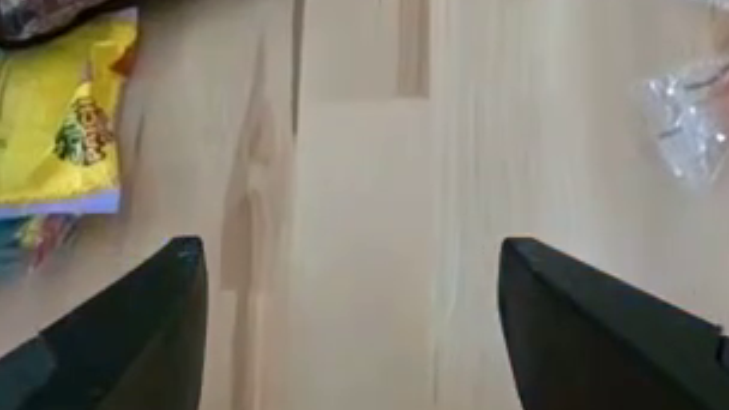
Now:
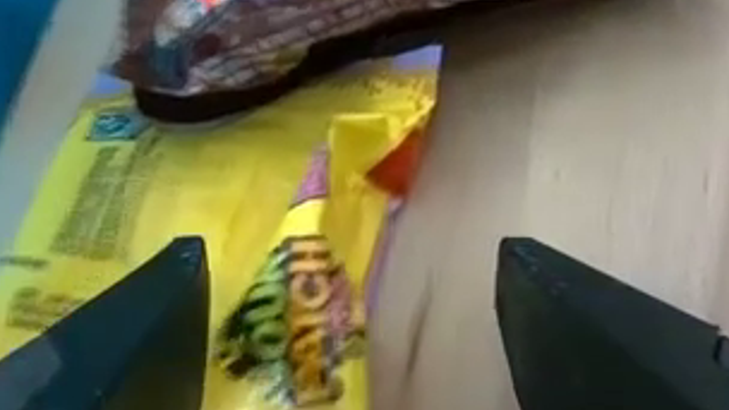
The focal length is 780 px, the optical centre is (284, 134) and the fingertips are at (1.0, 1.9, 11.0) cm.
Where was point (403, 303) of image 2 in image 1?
[132, 120]
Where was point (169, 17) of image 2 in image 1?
out of view
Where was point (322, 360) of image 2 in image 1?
[96, 145]
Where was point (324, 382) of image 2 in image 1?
[98, 152]
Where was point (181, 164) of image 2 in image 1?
[20, 71]
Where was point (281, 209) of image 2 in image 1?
[73, 87]
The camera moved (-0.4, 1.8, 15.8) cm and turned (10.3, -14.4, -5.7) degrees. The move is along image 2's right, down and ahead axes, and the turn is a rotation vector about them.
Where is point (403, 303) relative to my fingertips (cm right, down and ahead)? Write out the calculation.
Match in image 1: (132, 120)
Lens distortion: small
Corrected for the turn = (132, 120) rotated by (-10.3, 14.4, 5.7) degrees = (325, 256)
Disparity in x = 325 - 403 = -78 px
Pixels from centre = 325 - 284 = 41 px
Depth = (focal length · move right - pixels from centre · move ahead) / disparity = (780 · (-0.4) - 41 · 15.8) / (-78) = (-312 - 647.8) / (-78) = -959.8 / (-78) = 12.3 cm
Right of the camera = (x - centre x) · depth / focal length = (403 - 284) · 12.3 / 780 = 1.9 cm
Down from the camera = (y - centre y) · depth / focal length = (303 - 134) · 12.3 / 780 = 2.7 cm
Offset = (right, down, depth) - fingertips = (1.9, 2.7, 12.3) - (1.0, 1.9, 11.0) = (0.9, 0.8, 1.3) cm
If I closed now, would that point be between the fingertips? maybe
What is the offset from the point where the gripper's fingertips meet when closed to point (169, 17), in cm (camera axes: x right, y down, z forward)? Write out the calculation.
Match in image 1: out of view, so can't triangulate
Estimated depth ≈ 13.5 cm
Right of the camera = (x - centre x) · depth / focal length = (169 - 284) · 13.5 / 780 = -2.0 cm
Down from the camera = (y - centre y) · depth / focal length = (17 - 134) · 13.5 / 780 = -2.0 cm
Offset = (right, down, depth) - fingertips = (-2.0, -2.0, 13.5) - (1.0, 1.9, 11.0) = (-3.0, -3.9, 2.5) cm
If I closed now, would that point be between the fingertips? no
